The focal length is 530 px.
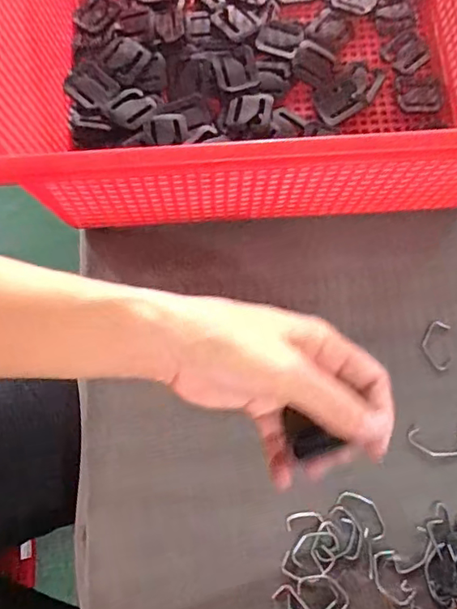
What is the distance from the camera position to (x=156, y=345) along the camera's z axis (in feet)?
0.81

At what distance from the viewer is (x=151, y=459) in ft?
1.18

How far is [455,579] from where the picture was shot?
332 mm

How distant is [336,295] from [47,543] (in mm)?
754

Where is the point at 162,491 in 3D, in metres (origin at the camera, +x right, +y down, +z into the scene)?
(-0.047, 0.131, 0.353)

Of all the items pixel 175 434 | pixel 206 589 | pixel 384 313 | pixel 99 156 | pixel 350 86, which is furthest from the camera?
pixel 350 86

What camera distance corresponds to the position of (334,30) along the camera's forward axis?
48.0cm

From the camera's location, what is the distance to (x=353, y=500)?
35.0 cm

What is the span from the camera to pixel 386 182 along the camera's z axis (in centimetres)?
36.4

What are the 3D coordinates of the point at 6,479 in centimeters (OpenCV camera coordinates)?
(-20.4, 16.2, 46.2)

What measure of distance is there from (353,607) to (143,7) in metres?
0.49

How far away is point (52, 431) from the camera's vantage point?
0.48m

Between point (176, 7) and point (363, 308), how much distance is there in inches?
12.21

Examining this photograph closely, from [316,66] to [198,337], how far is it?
0.33m

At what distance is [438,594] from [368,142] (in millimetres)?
282

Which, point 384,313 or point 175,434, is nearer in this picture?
point 175,434

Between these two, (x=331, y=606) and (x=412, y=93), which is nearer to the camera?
(x=331, y=606)

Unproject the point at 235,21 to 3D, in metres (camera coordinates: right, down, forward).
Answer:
(0.004, -0.238, 0.471)

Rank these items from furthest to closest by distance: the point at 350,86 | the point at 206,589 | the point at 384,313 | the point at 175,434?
the point at 350,86 > the point at 384,313 > the point at 175,434 > the point at 206,589

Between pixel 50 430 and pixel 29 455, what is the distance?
0.03 metres

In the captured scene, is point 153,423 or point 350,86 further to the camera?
point 350,86

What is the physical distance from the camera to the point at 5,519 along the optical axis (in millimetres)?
465

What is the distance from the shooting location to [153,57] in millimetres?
454
